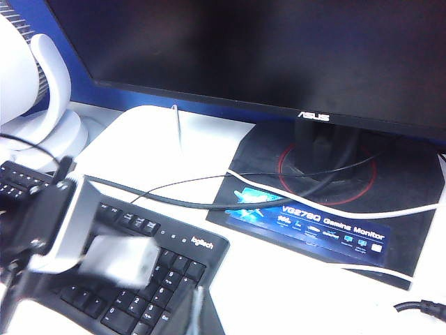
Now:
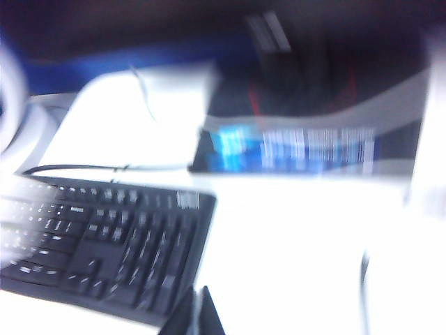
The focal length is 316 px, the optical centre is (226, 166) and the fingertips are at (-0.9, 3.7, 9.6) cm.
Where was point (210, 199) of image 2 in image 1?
[223, 242]
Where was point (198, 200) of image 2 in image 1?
[211, 241]
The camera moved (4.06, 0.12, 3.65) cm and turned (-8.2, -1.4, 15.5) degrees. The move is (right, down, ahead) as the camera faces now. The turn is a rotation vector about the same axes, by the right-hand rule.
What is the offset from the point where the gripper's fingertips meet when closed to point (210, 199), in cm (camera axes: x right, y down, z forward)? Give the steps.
In image 1: (223, 242)
Lens distortion: small
Without the rotation = (223, 242) rotated by (8.2, 1.4, -15.5) degrees = (245, 193)
Disparity in x = 245 - 210 = 35 px
Pixels from centre = 245 - 226 = 19 px
Depth = (focal length × move right - pixels from centre × move ahead) / disparity = (316 × 4.06 - 19 × 3.65) / 35 = (1282.96 - 69.35) / 35 = 1213.61 / 35 = 34.7 cm
Right of the camera = (x - centre x) × depth / focal length = (210 - 226) × 34.7 / 316 = -1.8 cm
Down from the camera = (y - centre y) × depth / focal length = (199 - 166) × 34.7 / 316 = 3.6 cm
Offset = (right, down, depth) - fingertips = (-1.8, 3.6, 34.7) - (-0.9, 3.7, 9.6) = (-0.9, -0.1, 25.1) cm
If I closed now, would that point be between the fingertips? no
